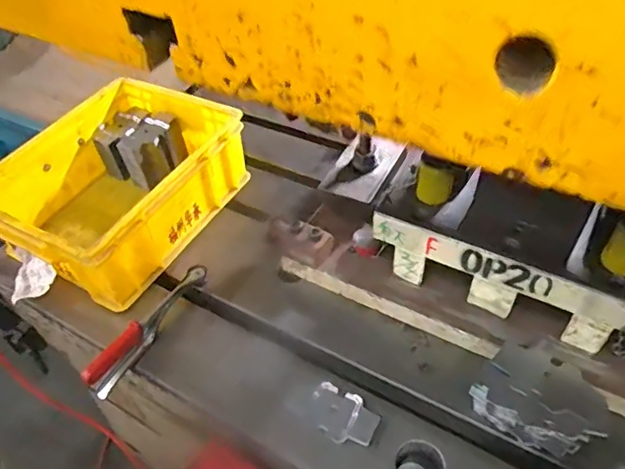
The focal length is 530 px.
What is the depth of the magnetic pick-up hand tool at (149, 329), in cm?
68.7
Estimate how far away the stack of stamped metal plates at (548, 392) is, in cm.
56.2
